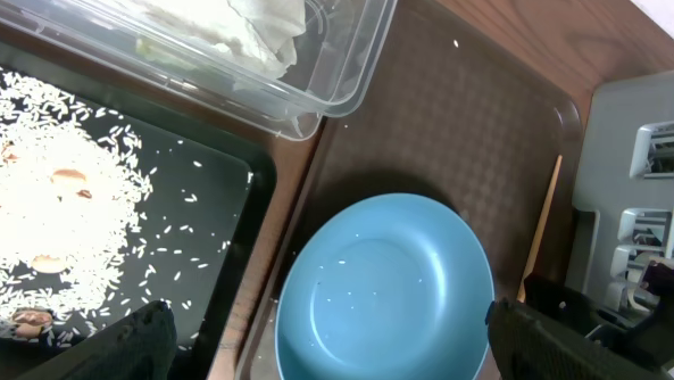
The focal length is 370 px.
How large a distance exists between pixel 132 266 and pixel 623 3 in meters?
0.65

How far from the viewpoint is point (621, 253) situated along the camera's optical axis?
38.8 centimetres

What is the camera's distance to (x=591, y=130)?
456 mm

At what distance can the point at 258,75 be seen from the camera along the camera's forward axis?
0.703ft

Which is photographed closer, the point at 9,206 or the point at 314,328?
the point at 9,206

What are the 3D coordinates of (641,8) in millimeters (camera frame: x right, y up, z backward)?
(417, 248, -509)

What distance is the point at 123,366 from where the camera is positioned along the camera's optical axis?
0.07 meters

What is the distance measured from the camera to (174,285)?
0.892 ft

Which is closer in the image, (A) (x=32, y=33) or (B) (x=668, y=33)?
(A) (x=32, y=33)

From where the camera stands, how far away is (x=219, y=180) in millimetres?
286

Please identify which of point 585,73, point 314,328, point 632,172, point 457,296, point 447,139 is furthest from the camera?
point 585,73

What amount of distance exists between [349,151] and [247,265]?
0.13 metres

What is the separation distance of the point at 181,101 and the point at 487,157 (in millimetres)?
304

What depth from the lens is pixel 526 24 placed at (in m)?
0.42

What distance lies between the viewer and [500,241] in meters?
0.40

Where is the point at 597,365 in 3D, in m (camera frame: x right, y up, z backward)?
(0.043, -0.029, -0.061)

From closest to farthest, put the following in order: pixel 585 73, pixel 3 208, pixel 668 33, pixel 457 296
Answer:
1. pixel 3 208
2. pixel 457 296
3. pixel 585 73
4. pixel 668 33

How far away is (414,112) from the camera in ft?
1.18

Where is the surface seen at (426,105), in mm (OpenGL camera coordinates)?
(88, 83, -365)

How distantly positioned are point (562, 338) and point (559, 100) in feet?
1.45

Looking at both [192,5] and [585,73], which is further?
[585,73]

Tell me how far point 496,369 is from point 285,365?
25.5cm
